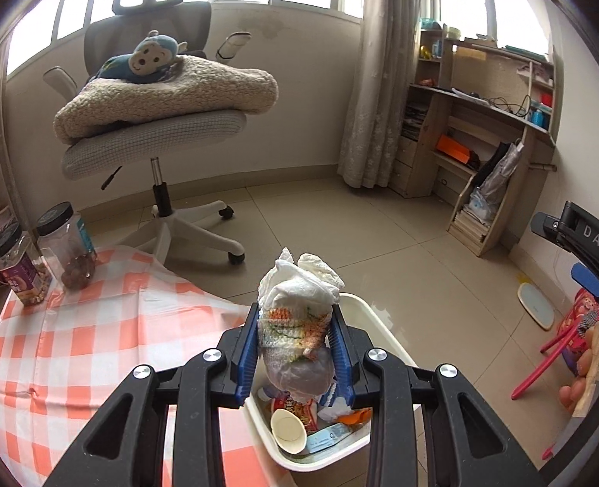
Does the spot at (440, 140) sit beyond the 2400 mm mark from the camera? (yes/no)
No.
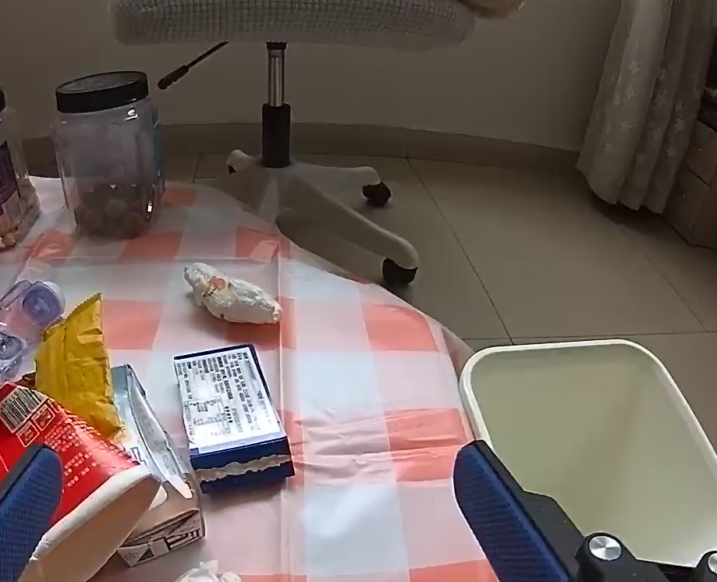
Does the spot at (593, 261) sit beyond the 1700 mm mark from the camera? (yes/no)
No.
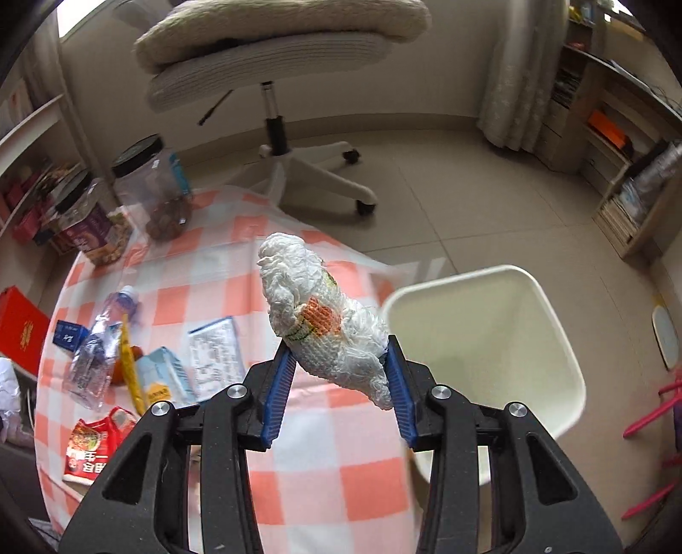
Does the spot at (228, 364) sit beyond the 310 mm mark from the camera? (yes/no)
No.
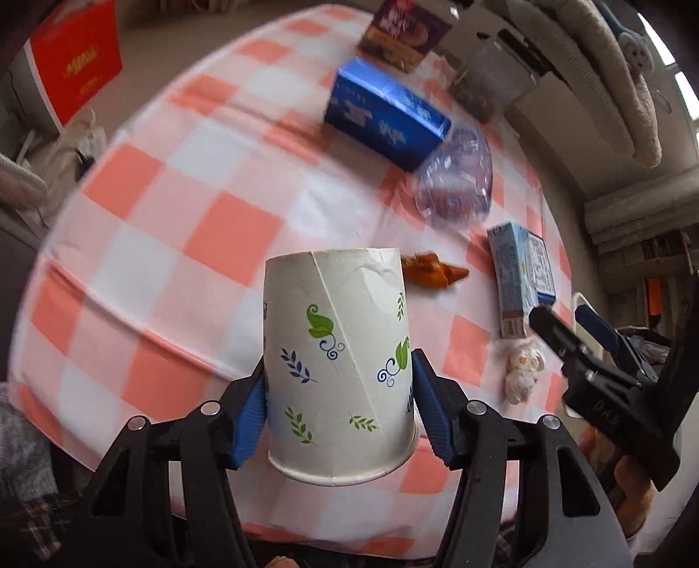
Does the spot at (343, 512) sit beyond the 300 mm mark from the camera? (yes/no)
No.
